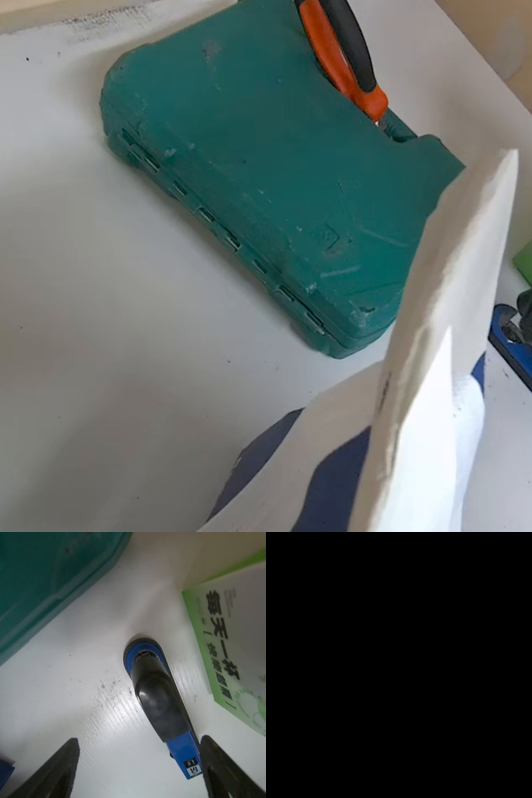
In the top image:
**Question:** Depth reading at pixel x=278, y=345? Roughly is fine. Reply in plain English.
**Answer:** It's 38 cm away.

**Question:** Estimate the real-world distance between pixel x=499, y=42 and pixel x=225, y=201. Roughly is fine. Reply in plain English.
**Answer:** 49 cm

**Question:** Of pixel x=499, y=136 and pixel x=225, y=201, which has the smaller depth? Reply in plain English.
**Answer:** Pixel x=225, y=201, I think.

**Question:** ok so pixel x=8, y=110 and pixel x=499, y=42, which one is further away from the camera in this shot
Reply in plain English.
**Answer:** Probably pixel x=499, y=42.

